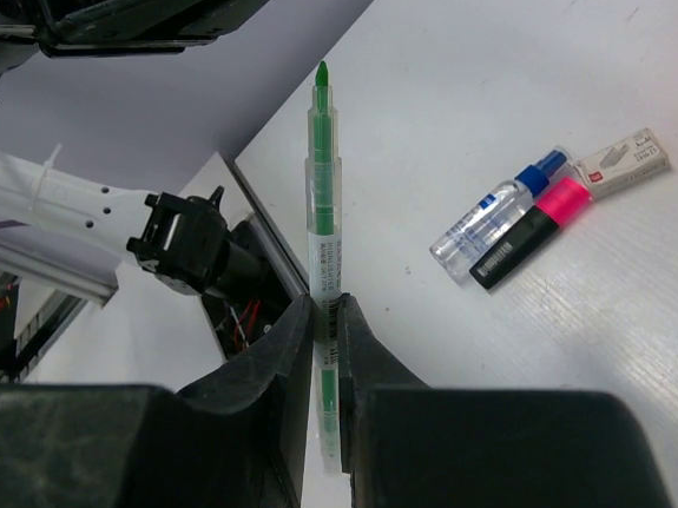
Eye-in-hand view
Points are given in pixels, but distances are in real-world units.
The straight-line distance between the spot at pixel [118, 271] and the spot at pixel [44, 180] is 40.3 cm.
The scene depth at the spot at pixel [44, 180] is 41.5 cm.
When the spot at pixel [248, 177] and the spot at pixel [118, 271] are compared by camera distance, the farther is the spot at pixel [118, 271].
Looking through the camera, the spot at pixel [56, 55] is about 13.4 cm away.
